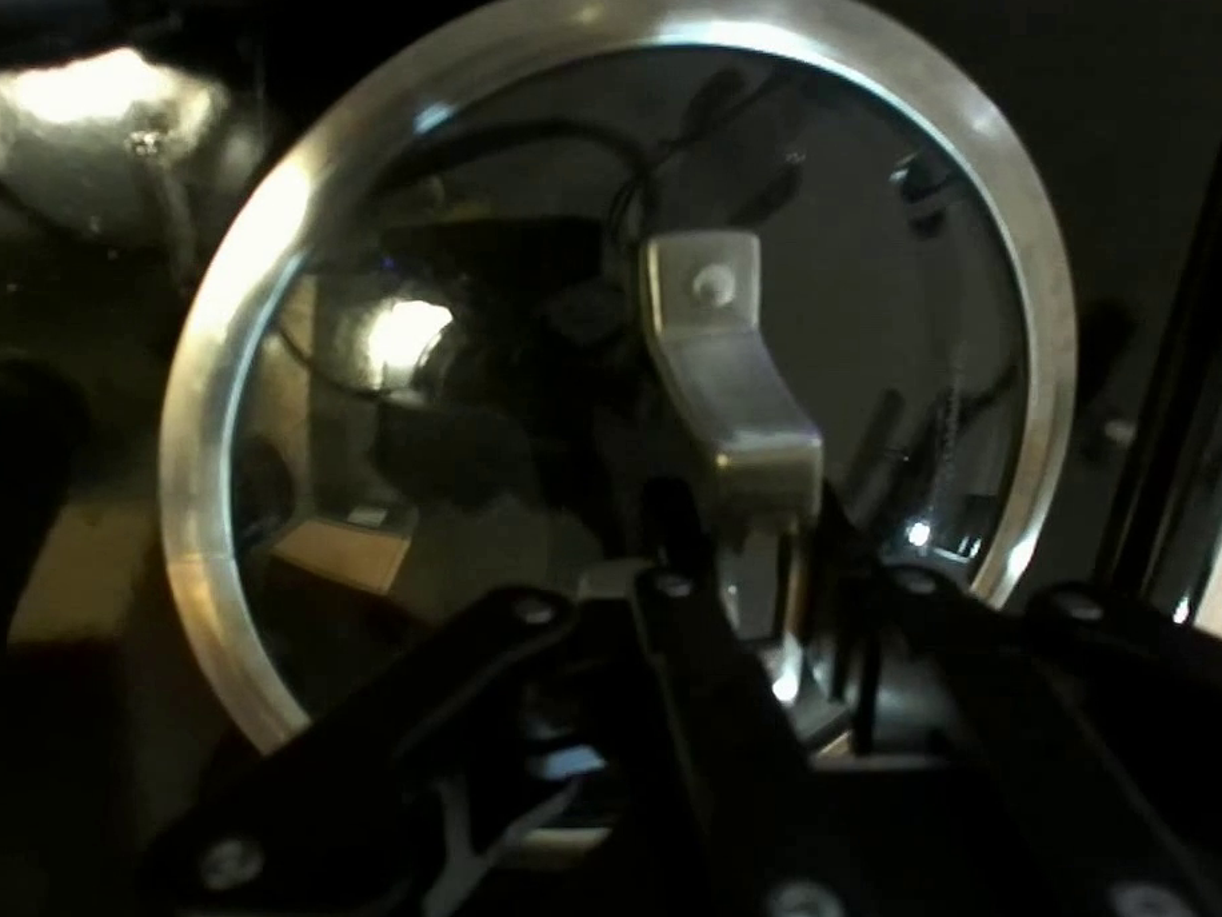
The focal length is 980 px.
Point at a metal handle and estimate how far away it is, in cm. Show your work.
Location: (723, 385)
Edges: (687, 232), (804, 627)
Apparent span = sqrt((804 - 687)^2 + (627 - 232)^2) = 412 px
Physical span: about 6.6 cm
Depth = focal length * physical span / apparent span = 980 * 6.6 / 412 = 15.7 cm
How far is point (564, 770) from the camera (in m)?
0.124
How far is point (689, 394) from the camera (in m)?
0.154
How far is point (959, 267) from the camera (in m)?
0.189
